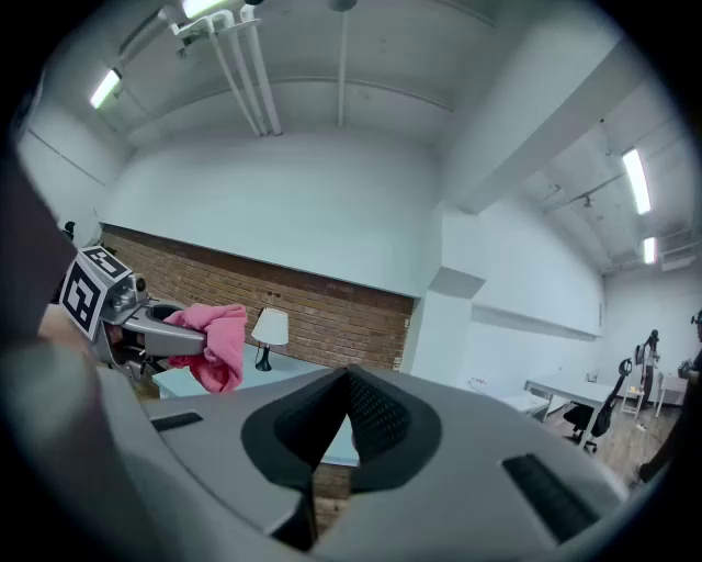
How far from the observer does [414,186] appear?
1.26 m

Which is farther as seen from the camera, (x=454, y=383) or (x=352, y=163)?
(x=352, y=163)

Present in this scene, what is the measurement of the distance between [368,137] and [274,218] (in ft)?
3.97

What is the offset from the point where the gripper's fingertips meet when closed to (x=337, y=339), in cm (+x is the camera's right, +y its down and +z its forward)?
(-9.1, 38.4, 107.5)

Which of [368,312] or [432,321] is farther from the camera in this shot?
[368,312]

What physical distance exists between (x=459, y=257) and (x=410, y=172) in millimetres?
890

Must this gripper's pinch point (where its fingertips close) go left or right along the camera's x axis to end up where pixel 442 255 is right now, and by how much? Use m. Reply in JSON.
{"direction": "right", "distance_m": 0.592}

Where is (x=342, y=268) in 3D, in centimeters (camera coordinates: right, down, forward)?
(-5.3, -8.4, 112.2)

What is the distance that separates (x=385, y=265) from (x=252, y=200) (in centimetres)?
117.6

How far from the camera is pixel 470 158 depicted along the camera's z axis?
859 millimetres

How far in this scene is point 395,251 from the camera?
1167 mm

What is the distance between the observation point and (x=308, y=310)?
120.0cm

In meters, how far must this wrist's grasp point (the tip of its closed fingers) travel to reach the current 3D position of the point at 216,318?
0.15

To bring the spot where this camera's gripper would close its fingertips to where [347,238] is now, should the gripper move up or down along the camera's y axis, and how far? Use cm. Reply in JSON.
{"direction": "up", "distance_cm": 35.2}

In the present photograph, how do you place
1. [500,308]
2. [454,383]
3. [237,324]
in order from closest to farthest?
[237,324], [454,383], [500,308]

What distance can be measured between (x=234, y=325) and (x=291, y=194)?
4.254ft

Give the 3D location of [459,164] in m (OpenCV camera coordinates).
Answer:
(0.852, -0.917, 1.001)

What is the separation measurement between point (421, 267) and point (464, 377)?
3.574 feet

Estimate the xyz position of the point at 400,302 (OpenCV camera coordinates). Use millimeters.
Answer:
(395, 170, 1257)

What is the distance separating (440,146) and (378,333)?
1923 millimetres

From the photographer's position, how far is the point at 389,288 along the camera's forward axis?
1.13m

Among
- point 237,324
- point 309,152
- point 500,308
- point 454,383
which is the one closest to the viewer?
point 237,324

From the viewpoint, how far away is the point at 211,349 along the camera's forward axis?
0.421ft

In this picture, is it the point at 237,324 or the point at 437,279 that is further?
the point at 437,279

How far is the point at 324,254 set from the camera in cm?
112.8

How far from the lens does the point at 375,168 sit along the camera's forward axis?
4.147 feet

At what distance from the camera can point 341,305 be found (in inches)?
48.16
